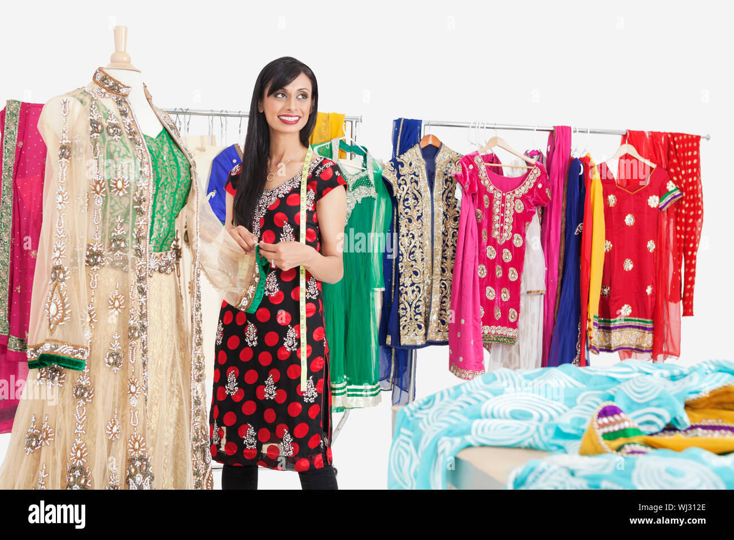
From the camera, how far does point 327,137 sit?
112 inches

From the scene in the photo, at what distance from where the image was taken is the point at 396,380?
2941 millimetres

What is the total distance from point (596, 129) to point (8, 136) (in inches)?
105

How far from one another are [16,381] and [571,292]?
2.51 meters

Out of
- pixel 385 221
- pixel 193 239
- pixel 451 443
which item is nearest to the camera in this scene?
pixel 451 443

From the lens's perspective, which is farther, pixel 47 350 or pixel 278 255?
pixel 278 255

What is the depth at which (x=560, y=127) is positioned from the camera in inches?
120

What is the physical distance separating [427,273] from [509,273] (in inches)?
15.6

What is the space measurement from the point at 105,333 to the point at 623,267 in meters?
2.48

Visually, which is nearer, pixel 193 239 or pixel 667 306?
pixel 193 239

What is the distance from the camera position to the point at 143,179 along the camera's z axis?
4.90 feet

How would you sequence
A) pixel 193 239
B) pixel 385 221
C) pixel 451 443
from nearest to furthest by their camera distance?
pixel 451 443, pixel 193 239, pixel 385 221

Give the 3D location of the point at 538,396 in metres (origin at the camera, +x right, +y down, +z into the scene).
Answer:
(0.40, 0.29, 1.45)

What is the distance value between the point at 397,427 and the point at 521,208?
1705 mm

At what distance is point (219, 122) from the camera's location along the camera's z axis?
2.88 metres

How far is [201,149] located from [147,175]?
4.62 feet

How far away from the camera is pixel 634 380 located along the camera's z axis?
1400 millimetres

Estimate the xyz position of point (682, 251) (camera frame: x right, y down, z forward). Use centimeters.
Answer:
(158, -9, 312)

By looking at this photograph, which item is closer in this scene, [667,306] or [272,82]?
[272,82]

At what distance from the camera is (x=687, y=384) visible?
1.32 metres

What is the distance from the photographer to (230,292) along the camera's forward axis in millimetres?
1881

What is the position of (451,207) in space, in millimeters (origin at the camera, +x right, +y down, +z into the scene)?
(402, -297, 2975)

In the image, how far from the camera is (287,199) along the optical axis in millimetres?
1971
